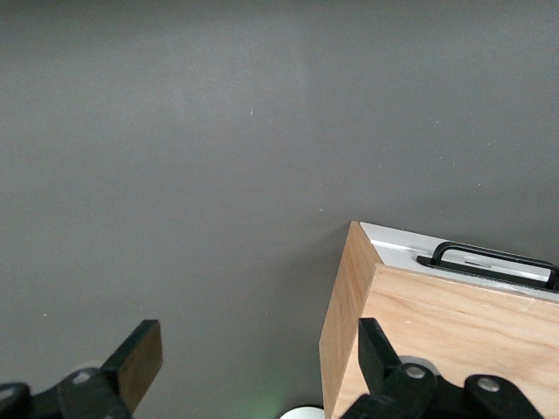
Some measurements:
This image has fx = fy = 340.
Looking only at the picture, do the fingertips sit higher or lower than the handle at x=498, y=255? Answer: In the picture, the fingertips appear lower than the handle at x=498, y=255.
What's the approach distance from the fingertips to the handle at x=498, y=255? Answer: Depth-wise, along the approach, the handle at x=498, y=255 lies in front of the fingers by 10.5 inches.
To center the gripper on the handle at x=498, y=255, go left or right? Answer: Compared with the jaws, the handle at x=498, y=255 is off to the right.
